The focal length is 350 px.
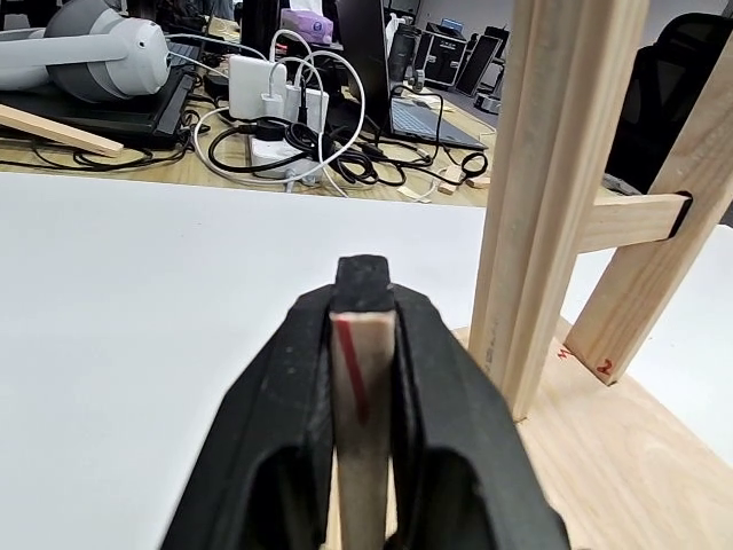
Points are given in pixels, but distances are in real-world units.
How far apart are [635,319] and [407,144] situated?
1.844 feet

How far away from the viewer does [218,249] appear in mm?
297

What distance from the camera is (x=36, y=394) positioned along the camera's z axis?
0.173m

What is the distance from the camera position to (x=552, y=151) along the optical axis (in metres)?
0.125

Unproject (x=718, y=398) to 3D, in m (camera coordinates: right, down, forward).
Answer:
(0.297, 0.094, 0.288)

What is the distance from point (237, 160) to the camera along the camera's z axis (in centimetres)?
45.2

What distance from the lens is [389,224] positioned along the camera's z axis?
408mm

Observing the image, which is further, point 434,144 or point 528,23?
point 434,144

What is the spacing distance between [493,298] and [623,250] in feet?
0.415

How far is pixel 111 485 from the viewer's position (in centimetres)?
15.2

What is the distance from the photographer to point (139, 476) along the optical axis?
0.515ft

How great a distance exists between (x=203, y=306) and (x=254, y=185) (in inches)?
8.88

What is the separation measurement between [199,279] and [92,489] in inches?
5.85

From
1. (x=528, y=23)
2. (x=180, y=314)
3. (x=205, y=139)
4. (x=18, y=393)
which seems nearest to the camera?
(x=528, y=23)

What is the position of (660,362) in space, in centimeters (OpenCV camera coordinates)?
(26.4, 6.9, 31.1)

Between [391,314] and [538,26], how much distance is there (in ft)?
0.370

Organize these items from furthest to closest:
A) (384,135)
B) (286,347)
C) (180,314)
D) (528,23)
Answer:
(384,135), (180,314), (528,23), (286,347)

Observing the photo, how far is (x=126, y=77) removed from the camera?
40.9 cm

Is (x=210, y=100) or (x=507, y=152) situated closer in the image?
(x=507, y=152)

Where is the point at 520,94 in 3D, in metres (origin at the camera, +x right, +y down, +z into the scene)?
(0.056, -0.069, 0.125)

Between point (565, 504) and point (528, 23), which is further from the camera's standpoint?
point (565, 504)

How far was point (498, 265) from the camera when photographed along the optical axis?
15.7cm

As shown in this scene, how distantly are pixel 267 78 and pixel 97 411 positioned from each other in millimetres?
442
